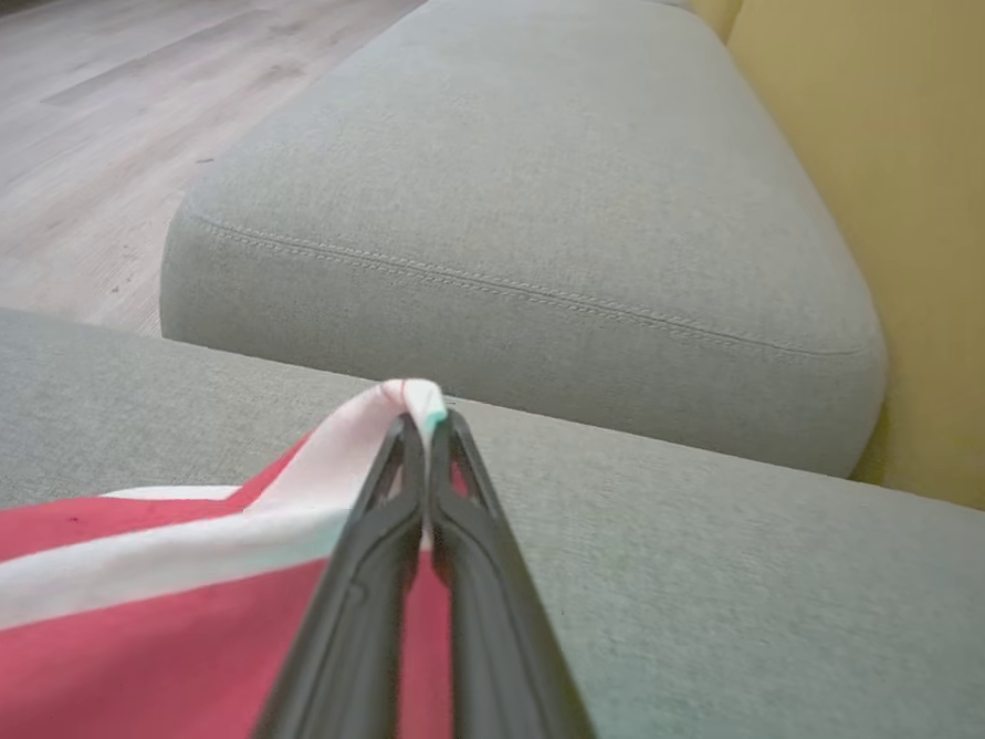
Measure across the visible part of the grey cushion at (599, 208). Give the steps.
Real span ≈ 50.0 cm
Edges: (246, 136), (852, 261)
Span in pixels = sqrt((852 - 246)^2 + (261 - 136)^2) = 619 px
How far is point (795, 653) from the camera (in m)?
0.166
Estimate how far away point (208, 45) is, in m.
1.830
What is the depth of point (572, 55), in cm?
66.0
